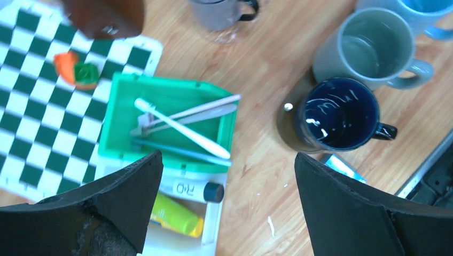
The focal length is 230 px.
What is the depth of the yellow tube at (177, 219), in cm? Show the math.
Real span ≈ 3.5 cm
Endpoints: (173, 230), (182, 206)
Apparent span = sqrt((182 - 173)^2 + (230 - 206)^2) = 26 px
Depth = focal length * real span / apparent span = 230 * 3.5 / 26 = 31.0 cm
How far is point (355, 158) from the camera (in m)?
0.374
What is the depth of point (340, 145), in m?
0.291
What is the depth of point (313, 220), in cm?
11.7
